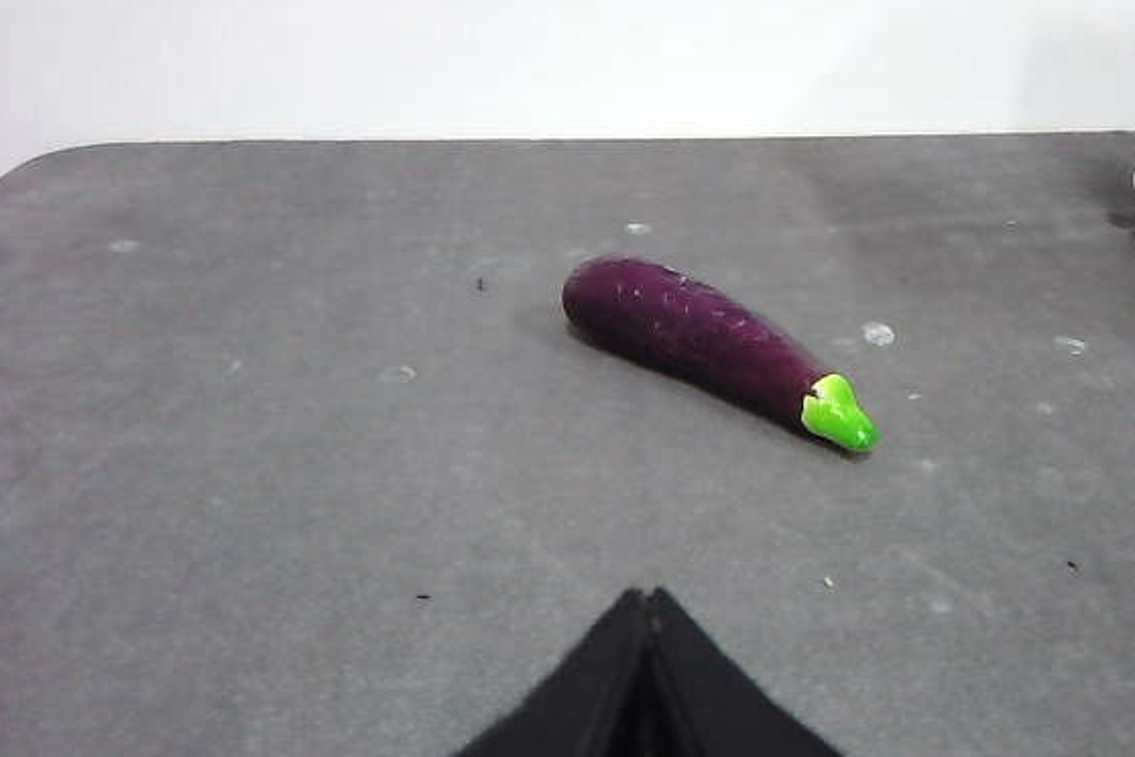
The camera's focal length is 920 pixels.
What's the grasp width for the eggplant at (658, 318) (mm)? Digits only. 39
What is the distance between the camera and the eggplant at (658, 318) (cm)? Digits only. 41.0
